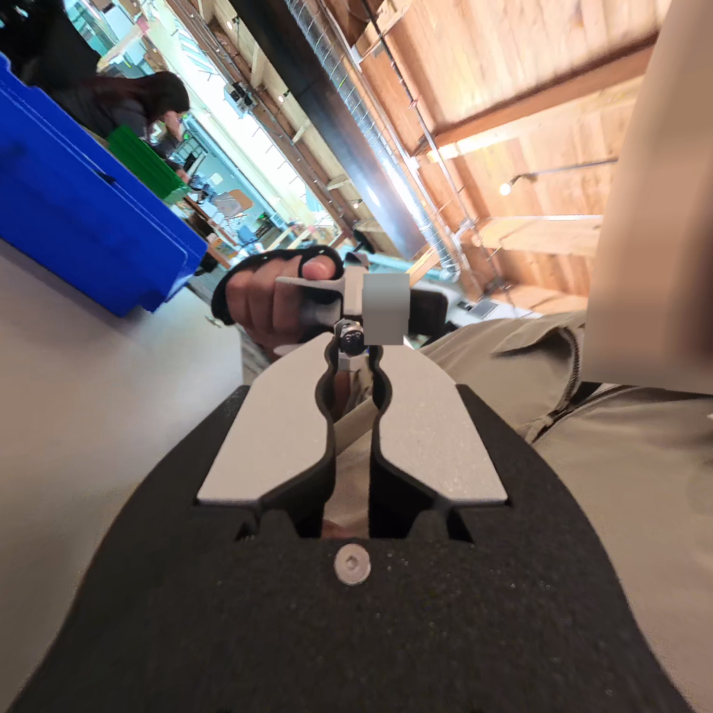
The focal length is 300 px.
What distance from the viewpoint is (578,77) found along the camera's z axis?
2.17 metres

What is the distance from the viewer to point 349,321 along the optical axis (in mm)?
141

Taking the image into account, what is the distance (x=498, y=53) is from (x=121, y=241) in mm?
3513

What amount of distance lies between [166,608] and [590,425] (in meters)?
0.29

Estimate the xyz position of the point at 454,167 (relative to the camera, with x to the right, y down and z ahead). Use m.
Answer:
(1.219, -2.352, 3.725)

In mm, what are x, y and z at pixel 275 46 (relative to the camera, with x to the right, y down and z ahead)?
(-863, -3316, 3197)

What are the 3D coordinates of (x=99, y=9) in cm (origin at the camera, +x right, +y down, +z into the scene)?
(-372.6, -502.9, 434.0)

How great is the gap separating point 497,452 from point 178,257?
341mm

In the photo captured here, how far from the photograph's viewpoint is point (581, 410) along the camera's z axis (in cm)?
25.0

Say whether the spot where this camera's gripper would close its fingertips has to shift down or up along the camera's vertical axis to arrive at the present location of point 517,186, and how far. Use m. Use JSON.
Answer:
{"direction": "up", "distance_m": 1.874}

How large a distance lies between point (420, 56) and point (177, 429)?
13.664 ft

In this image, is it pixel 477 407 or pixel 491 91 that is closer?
pixel 477 407

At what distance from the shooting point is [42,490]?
14.8 centimetres

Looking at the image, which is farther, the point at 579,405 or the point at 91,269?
the point at 91,269

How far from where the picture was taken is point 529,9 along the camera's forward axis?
6.915ft

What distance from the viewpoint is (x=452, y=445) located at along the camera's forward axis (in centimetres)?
7.4

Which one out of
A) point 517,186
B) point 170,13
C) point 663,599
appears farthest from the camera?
point 170,13

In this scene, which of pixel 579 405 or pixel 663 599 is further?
pixel 579 405

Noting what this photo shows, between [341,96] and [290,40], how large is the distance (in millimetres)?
684

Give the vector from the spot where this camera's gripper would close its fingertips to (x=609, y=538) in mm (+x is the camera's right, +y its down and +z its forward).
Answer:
(153, 118, 36)

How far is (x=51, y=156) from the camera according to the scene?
0.25m

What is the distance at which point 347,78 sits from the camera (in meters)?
3.02

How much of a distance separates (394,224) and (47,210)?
176.26 inches

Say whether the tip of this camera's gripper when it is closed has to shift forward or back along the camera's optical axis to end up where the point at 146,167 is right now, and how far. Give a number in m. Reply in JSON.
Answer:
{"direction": "forward", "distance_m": 1.206}

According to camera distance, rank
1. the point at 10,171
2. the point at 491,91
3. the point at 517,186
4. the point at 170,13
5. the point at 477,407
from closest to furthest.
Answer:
1. the point at 477,407
2. the point at 10,171
3. the point at 491,91
4. the point at 517,186
5. the point at 170,13

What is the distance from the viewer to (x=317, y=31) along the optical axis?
9.180 ft

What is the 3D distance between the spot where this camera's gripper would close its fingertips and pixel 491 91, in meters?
3.77
